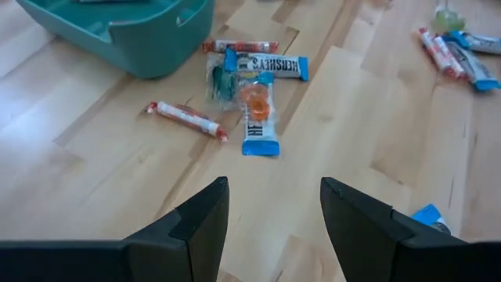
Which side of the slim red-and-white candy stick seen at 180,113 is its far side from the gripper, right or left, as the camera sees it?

left

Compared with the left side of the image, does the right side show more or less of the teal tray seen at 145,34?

less

